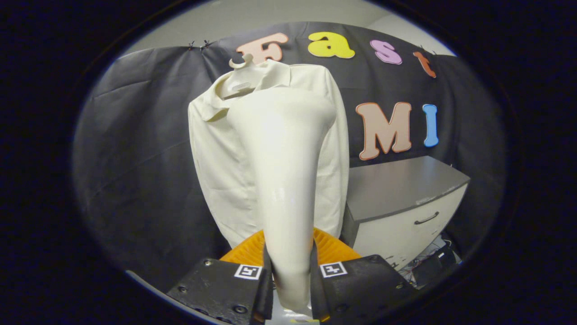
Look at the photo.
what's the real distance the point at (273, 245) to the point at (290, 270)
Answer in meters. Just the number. 0.024
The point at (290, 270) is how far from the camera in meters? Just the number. 0.075
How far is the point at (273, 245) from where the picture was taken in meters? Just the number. 0.079
